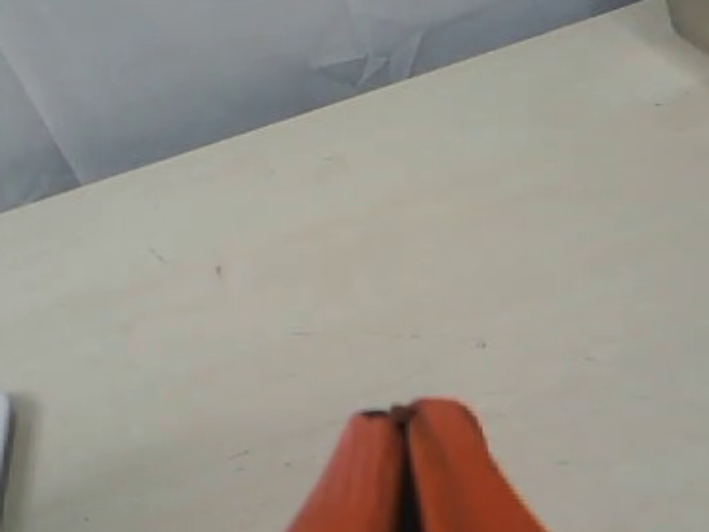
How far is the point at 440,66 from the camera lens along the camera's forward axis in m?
0.728

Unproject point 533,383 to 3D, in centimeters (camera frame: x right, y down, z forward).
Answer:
(7.3, 4.8, 38.7)

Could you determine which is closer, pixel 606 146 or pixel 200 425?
pixel 200 425

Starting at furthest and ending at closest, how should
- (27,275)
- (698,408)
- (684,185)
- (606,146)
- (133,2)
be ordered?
(133,2), (27,275), (606,146), (684,185), (698,408)

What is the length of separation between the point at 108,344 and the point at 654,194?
29.3 cm

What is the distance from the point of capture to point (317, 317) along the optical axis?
1.547 feet

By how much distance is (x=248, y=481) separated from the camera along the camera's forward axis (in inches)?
15.52

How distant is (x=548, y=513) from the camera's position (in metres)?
0.333

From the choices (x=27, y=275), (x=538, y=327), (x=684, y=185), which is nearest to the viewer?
(x=538, y=327)

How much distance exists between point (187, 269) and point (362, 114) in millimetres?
178

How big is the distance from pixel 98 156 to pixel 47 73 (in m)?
0.073

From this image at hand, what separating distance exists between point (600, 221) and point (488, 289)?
6.8 centimetres

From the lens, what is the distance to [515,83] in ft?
2.021

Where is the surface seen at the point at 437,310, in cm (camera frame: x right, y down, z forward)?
(3.9, 2.1, 44.6)

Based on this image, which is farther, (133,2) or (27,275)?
(133,2)

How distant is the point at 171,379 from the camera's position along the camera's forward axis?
46.8cm

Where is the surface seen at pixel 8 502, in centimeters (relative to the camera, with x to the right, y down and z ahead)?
(-15.1, 10.3, 43.2)

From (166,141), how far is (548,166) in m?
0.340

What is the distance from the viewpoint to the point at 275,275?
0.514 metres

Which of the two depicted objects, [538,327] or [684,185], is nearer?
[538,327]

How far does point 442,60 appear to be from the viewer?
2.383 feet

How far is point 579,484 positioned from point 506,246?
0.157 meters

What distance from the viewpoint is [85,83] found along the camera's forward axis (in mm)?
710
